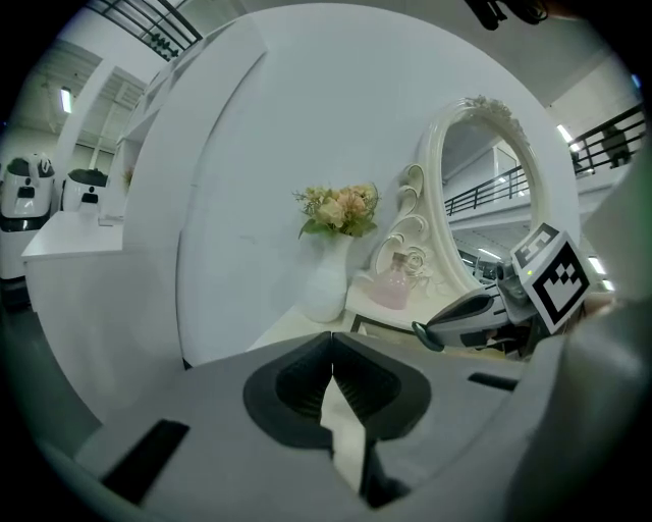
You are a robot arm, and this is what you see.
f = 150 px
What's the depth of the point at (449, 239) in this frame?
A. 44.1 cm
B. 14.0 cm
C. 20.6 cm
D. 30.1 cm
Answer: D
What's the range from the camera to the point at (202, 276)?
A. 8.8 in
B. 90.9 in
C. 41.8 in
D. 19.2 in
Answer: D
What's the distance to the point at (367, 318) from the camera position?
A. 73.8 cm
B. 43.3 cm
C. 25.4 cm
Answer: C
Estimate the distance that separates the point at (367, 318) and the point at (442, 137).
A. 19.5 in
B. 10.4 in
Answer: A
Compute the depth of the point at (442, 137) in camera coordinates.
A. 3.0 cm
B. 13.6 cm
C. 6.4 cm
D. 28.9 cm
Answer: D
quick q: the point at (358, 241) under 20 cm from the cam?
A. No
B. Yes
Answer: A
